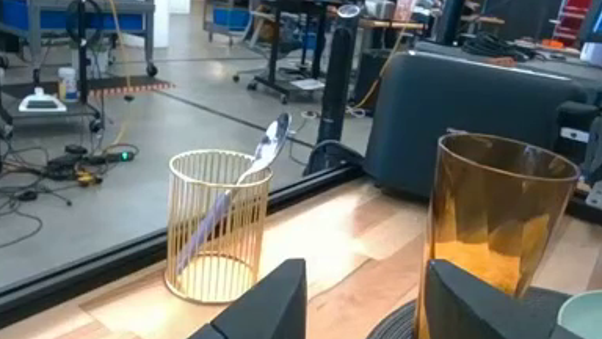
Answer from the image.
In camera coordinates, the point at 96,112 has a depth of 3.41 meters.
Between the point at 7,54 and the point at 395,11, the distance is 2.73 meters.
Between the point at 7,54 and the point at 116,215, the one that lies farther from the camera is the point at 7,54.
